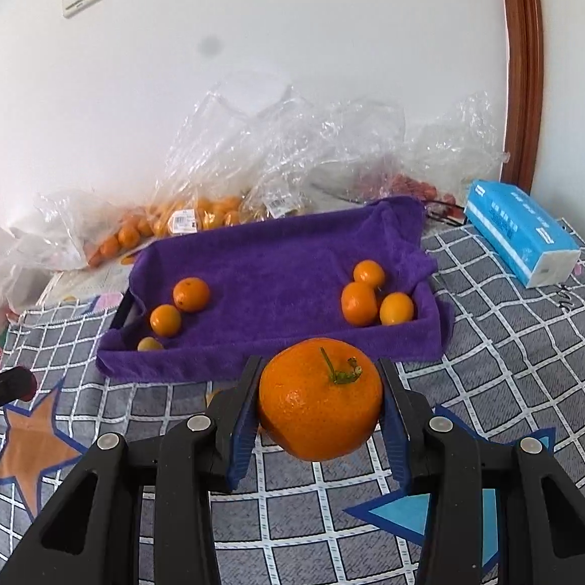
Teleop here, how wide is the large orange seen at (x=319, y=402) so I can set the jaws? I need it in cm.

3.9

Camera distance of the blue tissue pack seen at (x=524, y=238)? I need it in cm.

28.8

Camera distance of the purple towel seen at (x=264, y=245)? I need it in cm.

40.7

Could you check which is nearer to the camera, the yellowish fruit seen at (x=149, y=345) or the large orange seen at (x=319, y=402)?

large orange

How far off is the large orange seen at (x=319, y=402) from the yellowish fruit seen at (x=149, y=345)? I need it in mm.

244

